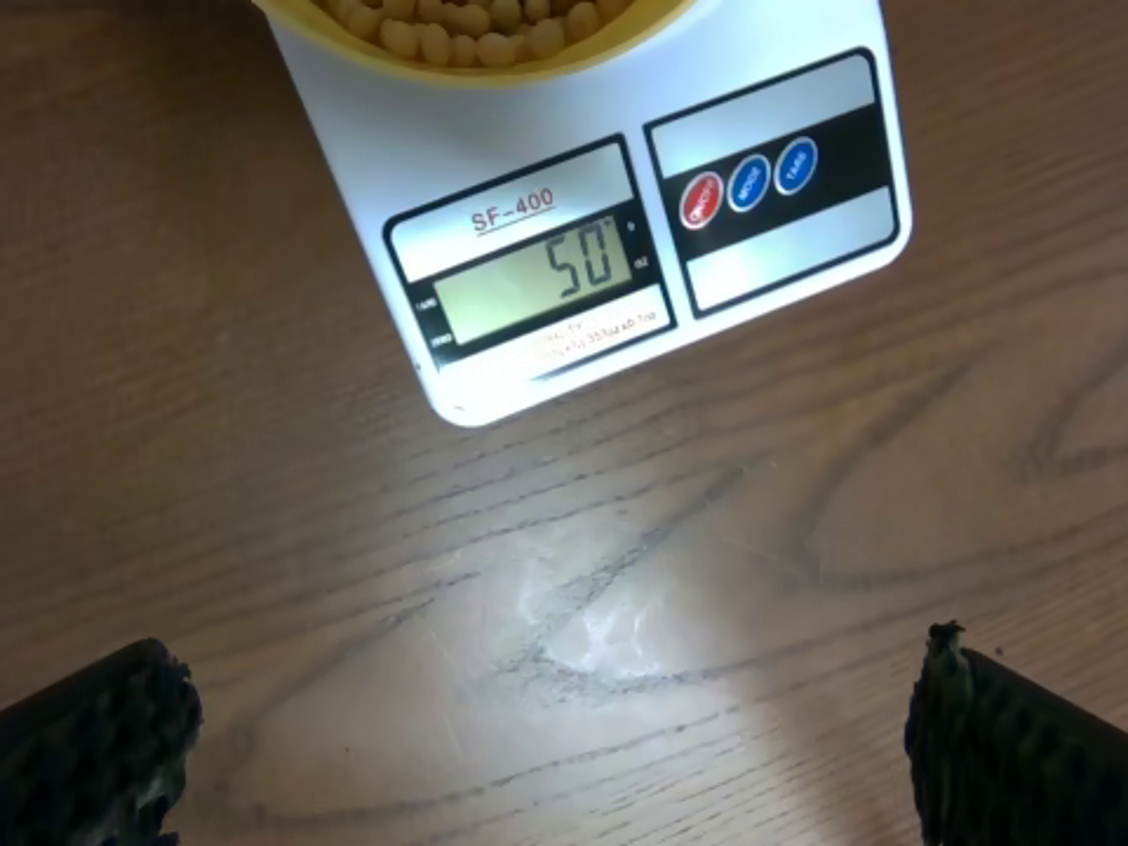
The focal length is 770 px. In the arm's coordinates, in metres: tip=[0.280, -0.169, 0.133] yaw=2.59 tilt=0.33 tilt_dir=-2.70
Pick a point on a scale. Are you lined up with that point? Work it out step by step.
Scale: pixel (602, 210)
Spot straight below the gripper: (468, 452)
Gap right in the image ≈ 0.034 m
Gap up in the image ≈ 0.070 m
Image right, in the arm's axes = (cos(yaw), sin(yaw)) = (cos(2.59), sin(2.59)) = (-0.852, 0.524)
Image up, in the arm's axes = (-sin(yaw), cos(yaw)) = (-0.524, -0.852)
Move = gap right × image right + gap up × image up = 0.034 × (-0.852, 0.524) + 0.070 × (-0.524, -0.852) = (-0.066, -0.042) m
New position = tip + move = (0.280, -0.169) + (-0.066, -0.042) = (0.214, -0.211) m
Distance to move = √((-0.066)² + (-0.042)²) = 0.078 m
Lined up (within 0.02 m)? 0.078 ≥ 0.02, so no
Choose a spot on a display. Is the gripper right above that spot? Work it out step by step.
Display: pixel (569, 266)
Spot straight below the gripper: (468, 452)
Gap right in the image ≈ 0.026 m
Gap up in the image ≈ 0.055 m
Image right, in the arm's axes = (cos(yaw), sin(yaw)) = (cos(2.59), sin(2.59)) = (-0.852, 0.524)
Image up, in the arm's axes = (-sin(yaw), cos(yaw)) = (-0.524, -0.852)
Move = gap right × image right + gap up × image up = 0.026 × (-0.852, 0.524) + 0.055 × (-0.524, -0.852) = (-0.051, -0.033) m
New position = tip + move = (0.280, -0.169) + (-0.051, -0.033) = (0.229, -0.202) m
Distance to move = √((-0.051)² + (-0.033)²) = 0.061 m
Lined up (within 0.02 m)? 0.061 ≥ 0.02, so no
